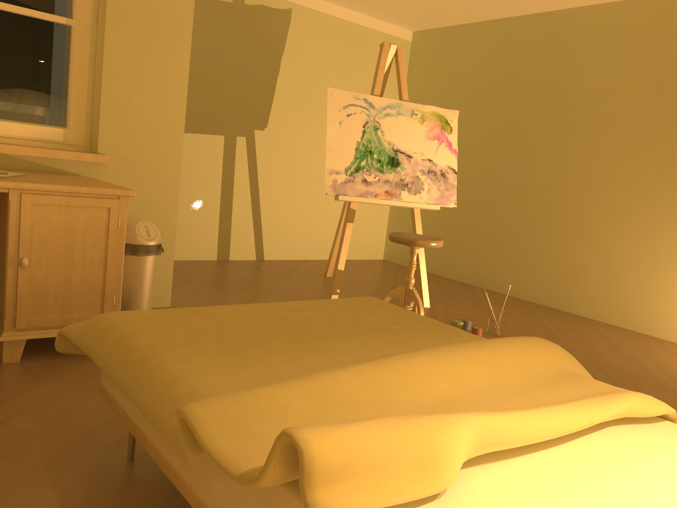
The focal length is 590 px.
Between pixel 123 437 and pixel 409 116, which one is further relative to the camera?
pixel 409 116

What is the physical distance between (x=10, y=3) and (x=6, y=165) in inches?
30.6

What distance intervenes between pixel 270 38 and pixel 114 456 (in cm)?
415

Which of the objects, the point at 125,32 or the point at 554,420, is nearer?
the point at 554,420

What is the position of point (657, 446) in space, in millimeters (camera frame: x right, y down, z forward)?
(713, 429, 1311)

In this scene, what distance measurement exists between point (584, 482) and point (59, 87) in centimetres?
298

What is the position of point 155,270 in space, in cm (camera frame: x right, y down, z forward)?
(-96, 9, 307)

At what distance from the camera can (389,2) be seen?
5.16 meters

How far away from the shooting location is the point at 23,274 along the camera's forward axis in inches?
90.1

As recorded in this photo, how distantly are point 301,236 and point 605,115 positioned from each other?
2.82 metres

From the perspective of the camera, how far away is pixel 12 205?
7.31 ft

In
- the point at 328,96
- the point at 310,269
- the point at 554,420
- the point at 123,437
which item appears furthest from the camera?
the point at 310,269

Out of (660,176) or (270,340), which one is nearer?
(270,340)

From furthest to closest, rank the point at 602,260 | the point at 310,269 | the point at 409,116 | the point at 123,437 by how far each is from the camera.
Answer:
the point at 310,269, the point at 602,260, the point at 409,116, the point at 123,437

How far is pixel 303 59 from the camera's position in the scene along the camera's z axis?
5313 millimetres

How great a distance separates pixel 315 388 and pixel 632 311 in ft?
12.6

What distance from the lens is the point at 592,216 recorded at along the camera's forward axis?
4551 millimetres

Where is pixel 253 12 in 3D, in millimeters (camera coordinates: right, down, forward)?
(-714, -2032, 4929)

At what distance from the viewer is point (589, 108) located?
4.58 meters

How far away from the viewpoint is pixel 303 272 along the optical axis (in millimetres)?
5039

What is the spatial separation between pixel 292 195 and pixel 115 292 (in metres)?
3.11

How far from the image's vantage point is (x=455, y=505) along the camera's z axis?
97cm

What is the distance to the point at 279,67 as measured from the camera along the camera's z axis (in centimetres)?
518
